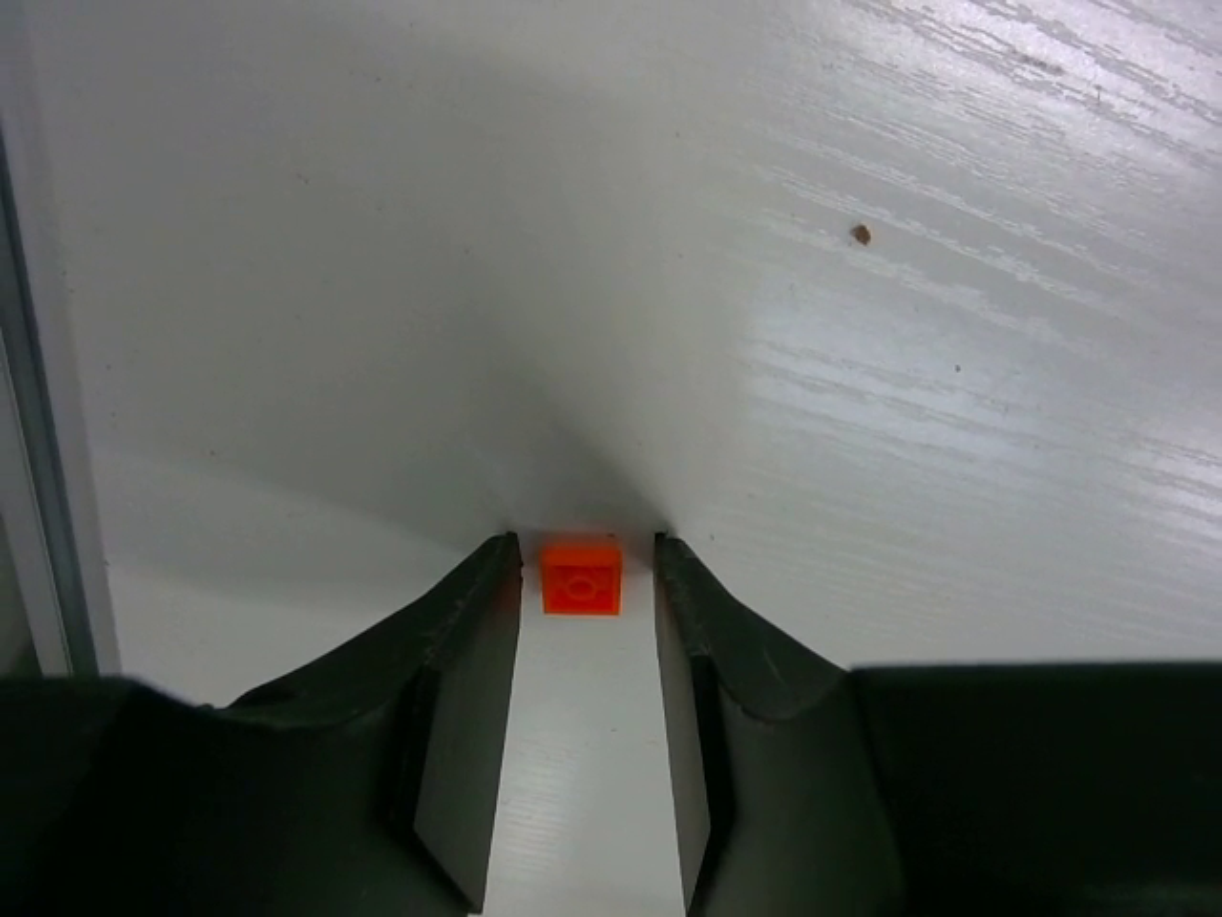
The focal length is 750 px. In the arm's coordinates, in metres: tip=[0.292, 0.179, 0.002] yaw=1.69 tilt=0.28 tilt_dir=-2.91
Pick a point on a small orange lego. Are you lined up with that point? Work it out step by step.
Small orange lego: at (583, 572)
Spot straight below the gripper: (584, 552)
Error right in the picture ≈ 0.000 m
Error up in the picture ≈ -0.002 m
Picture right, in the arm's axes = (cos(yaw), sin(yaw)) = (cos(1.69), sin(1.69)) = (-0.119, 0.993)
Picture up, in the arm's axes = (-sin(yaw), cos(yaw)) = (-0.993, -0.119)
Move = error right · picture right + error up · picture up = 0.000 · (-0.119, 0.993) + (-0.002) · (-0.993, -0.119) = (0.002, 0.000) m
Target = tip + move = (0.292, 0.179) + (0.002, 0.000) = (0.294, 0.179) m
Distance to move = √(0.002² + 0.000²) = 0.002 m
Lined up (within 0.02 m)? 0.002 < 0.02, so yes
